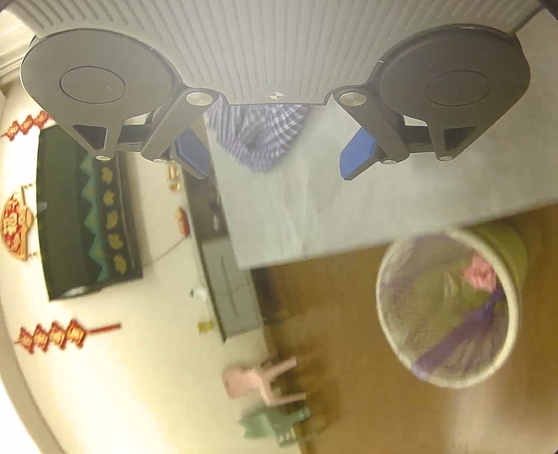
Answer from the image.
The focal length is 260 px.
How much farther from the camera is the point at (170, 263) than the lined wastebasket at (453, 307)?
Depth difference is 1.35 metres.
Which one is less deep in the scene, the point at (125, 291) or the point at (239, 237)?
The closer one is the point at (239, 237).
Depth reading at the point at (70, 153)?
It's roughly 1.52 metres from the lens.
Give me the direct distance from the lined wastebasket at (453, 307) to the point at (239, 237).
About 0.51 metres, straight-line.
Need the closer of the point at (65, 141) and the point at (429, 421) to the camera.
It looks like the point at (429, 421) is nearer.
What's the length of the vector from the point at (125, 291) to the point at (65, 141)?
My estimate is 1.34 metres.
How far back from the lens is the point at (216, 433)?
Approximately 1.61 metres.
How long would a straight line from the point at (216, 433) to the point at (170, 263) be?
1.43 metres
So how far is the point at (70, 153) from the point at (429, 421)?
Roughly 2.77 metres in a straight line.
